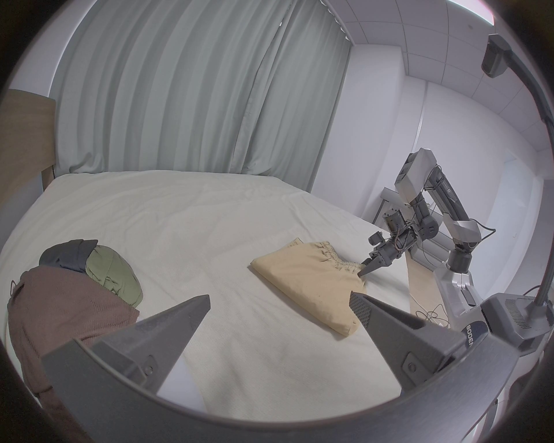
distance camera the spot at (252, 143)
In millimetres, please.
1353 mm
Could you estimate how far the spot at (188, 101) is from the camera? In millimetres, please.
766 mm
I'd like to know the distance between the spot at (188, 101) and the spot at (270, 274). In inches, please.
47.4 in
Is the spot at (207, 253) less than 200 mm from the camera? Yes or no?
No
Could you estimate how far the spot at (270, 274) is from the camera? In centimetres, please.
30.9 cm
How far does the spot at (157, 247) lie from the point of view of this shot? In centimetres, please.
29.6 cm
